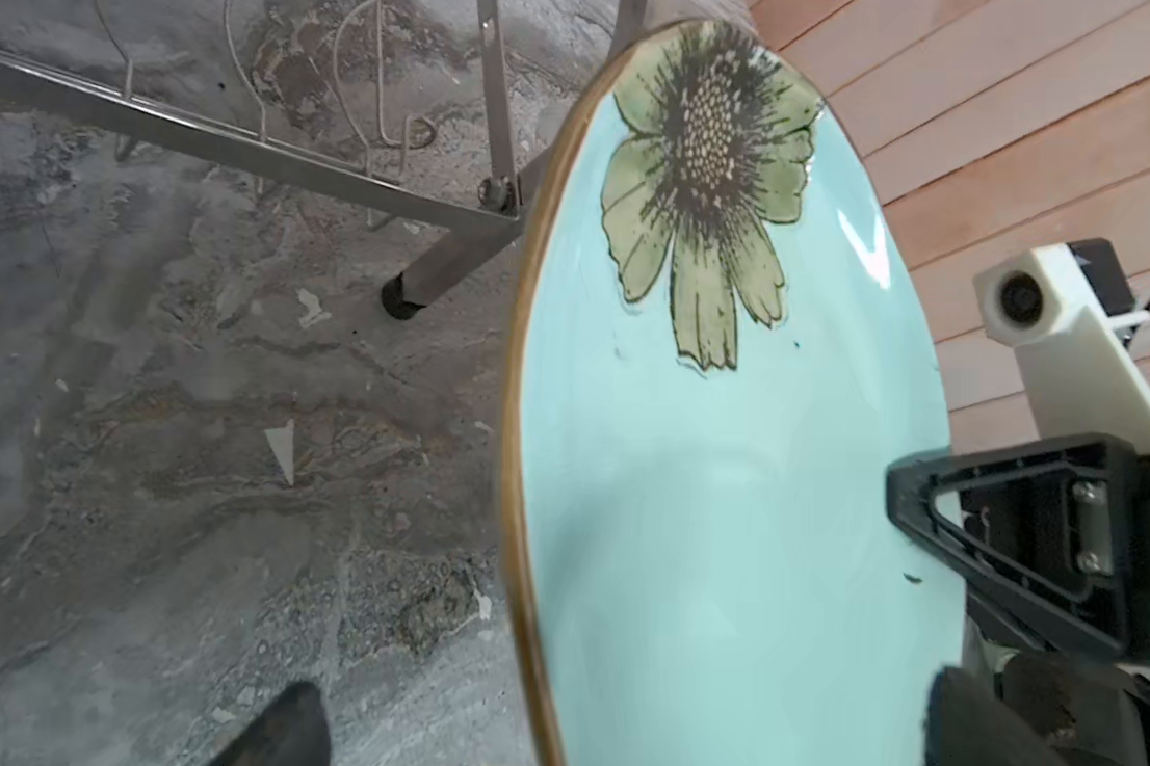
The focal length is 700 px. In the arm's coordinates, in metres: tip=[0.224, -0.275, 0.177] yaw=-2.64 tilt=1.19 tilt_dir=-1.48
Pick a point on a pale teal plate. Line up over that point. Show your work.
Pale teal plate: pixel (740, 625)
Where the gripper would land: (562, 724)
Gap right in the picture ≈ 0.057 m
Gap up in the picture ≈ 0.019 m
Picture right, in the arm's axes = (cos(yaw), sin(yaw)) = (cos(-2.64), sin(-2.64)) = (-0.877, -0.481)
Picture up, in the arm's axes = (-sin(yaw), cos(yaw)) = (0.481, -0.877)
Move = gap right × picture right + gap up × picture up = 0.057 × (-0.877, -0.481) + 0.019 × (0.481, -0.877) = (-0.041, -0.044) m
Target = tip + move = (0.224, -0.275) + (-0.041, -0.044) = (0.183, -0.319) m
Distance to move = √((-0.041)² + (-0.044)²) = 0.060 m
Lined up before moving (within 0.02 m)? 0.060 ≥ 0.02, so no
